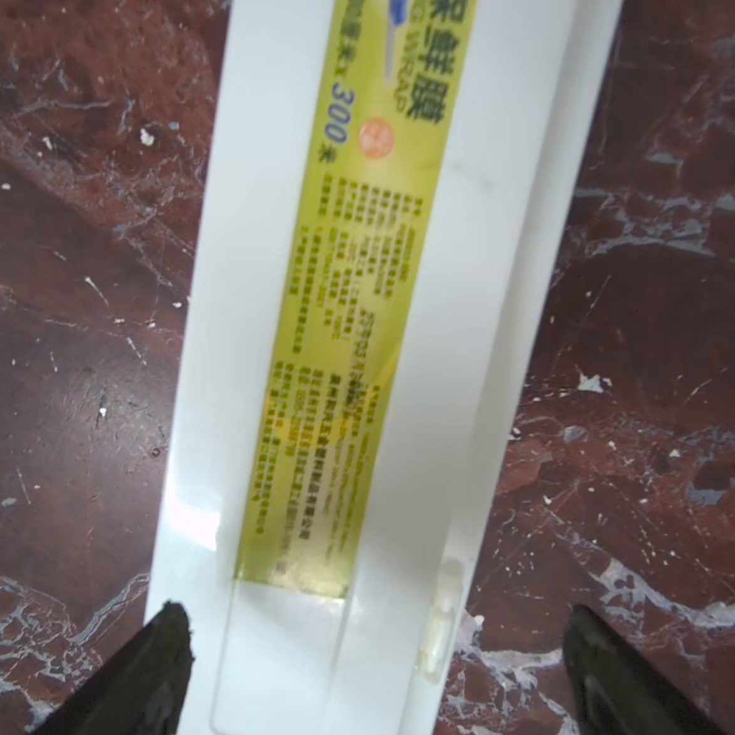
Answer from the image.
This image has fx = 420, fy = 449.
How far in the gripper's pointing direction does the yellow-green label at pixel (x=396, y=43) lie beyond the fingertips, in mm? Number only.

54

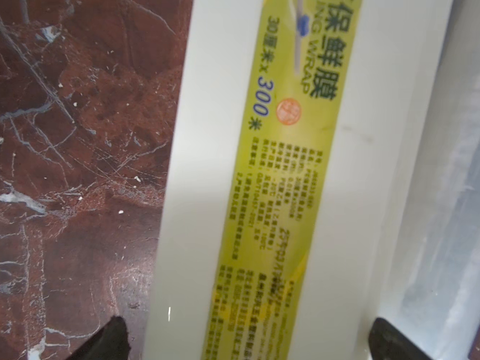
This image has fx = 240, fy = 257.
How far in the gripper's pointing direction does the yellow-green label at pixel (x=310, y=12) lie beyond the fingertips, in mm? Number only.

34

